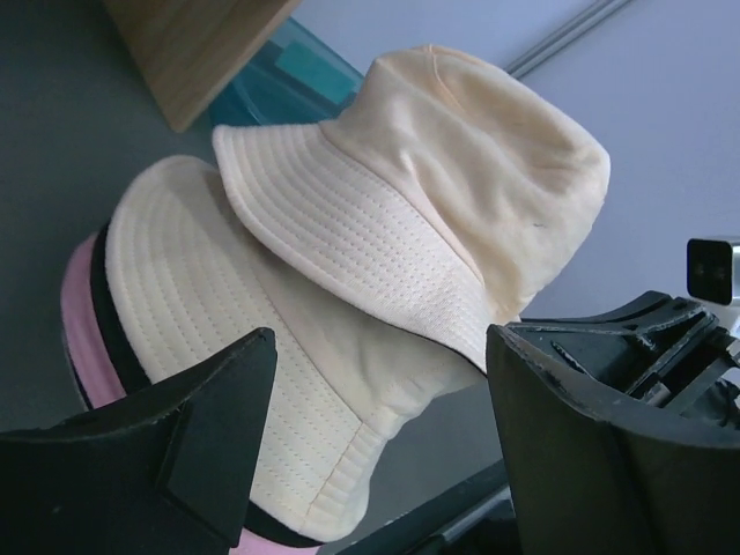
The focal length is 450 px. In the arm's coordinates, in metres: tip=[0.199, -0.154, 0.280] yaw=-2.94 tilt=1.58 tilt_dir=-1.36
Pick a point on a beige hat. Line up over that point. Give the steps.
Beige hat: pixel (386, 230)
Spot straight below the gripper: (90, 491)
Offset right in the image ≈ 0.013 m
Offset up in the image ≈ 0.067 m
Image right, in the arm's axes = (cos(yaw), sin(yaw)) = (cos(-2.94), sin(-2.94)) = (-0.980, -0.200)
Image up, in the arm's axes = (-sin(yaw), cos(yaw)) = (0.200, -0.980)
Move = offset right × image right + offset up × image up = 0.013 × (-0.980, -0.200) + 0.067 × (0.200, -0.980) = (0.001, -0.068) m
New position = tip + move = (0.199, -0.154) + (0.001, -0.068) = (0.200, -0.222) m
Distance to move = √(0.001² + (-0.068)²) = 0.068 m
Lined up already (within 0.02 m)? 0.068 ≥ 0.02, so no
